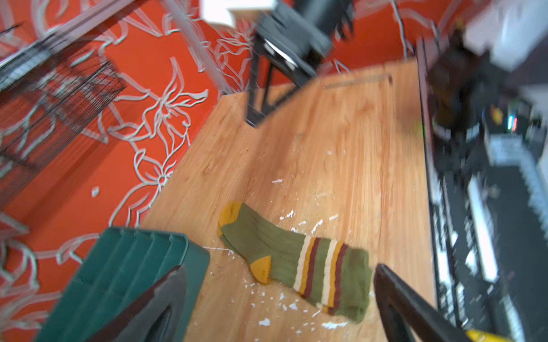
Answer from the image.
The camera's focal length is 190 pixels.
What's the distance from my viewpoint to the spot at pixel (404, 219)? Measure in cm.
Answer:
roughly 31.9 cm
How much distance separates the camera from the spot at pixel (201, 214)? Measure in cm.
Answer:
roughly 50.4 cm
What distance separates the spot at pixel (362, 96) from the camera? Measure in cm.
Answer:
roughly 51.2 cm
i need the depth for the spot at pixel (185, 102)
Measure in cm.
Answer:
roughly 73.5 cm
